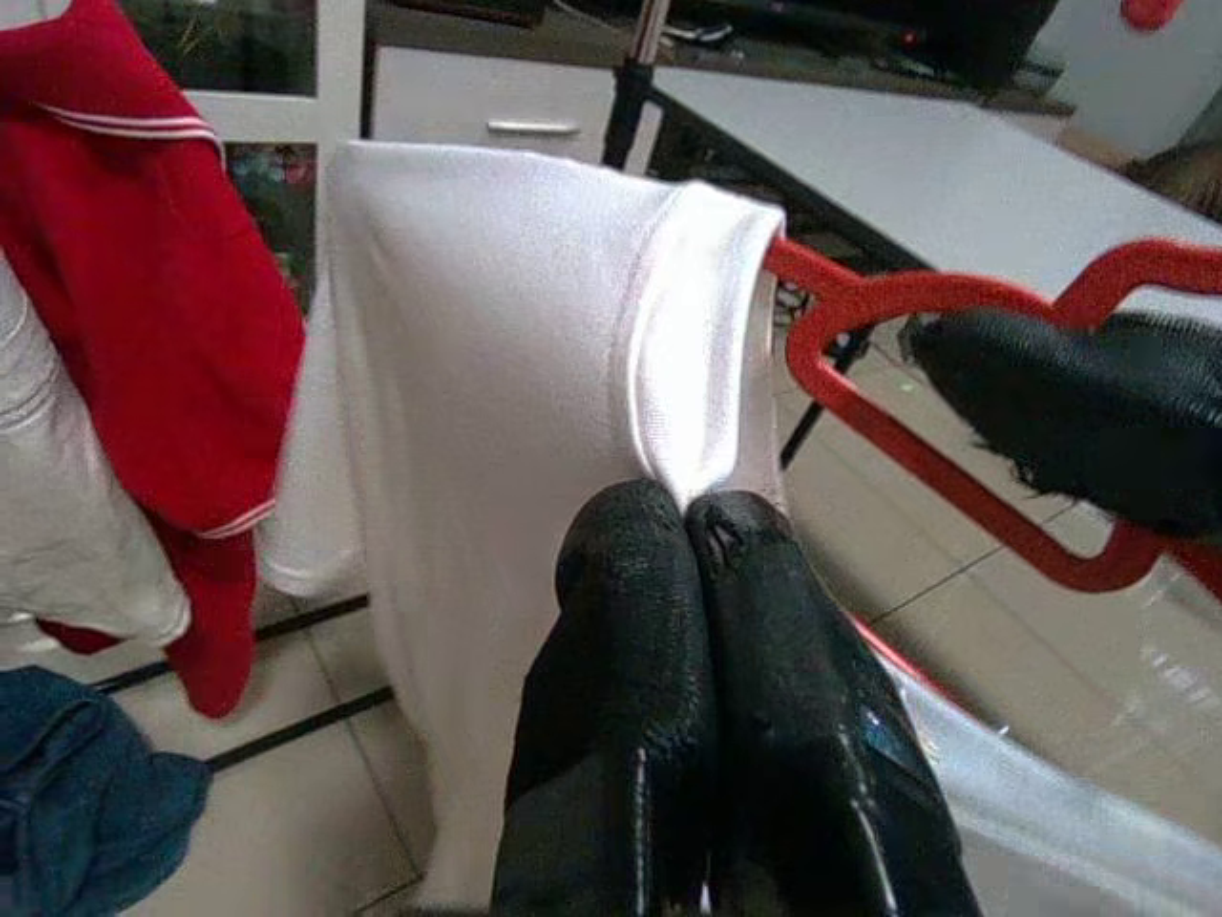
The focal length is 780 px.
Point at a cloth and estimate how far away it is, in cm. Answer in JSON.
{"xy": [138, 253], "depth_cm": 39.2}
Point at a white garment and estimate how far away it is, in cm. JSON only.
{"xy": [83, 562], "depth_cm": 49.2}
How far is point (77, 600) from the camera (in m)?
0.51
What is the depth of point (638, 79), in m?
0.66
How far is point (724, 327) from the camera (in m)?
0.11
